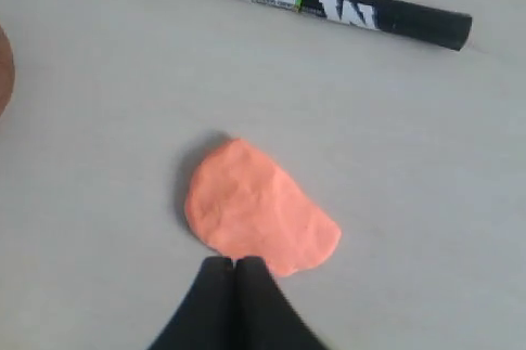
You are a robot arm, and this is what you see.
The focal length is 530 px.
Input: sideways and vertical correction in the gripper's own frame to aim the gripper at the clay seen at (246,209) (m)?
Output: right by 0.008 meters, down by 0.036 meters
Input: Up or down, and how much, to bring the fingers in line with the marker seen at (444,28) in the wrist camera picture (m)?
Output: up by 0.040 meters
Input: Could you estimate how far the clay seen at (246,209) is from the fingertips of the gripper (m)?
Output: approx. 0.120 meters
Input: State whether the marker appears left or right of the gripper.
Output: right
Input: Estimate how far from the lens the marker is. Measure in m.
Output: approx. 0.235 meters
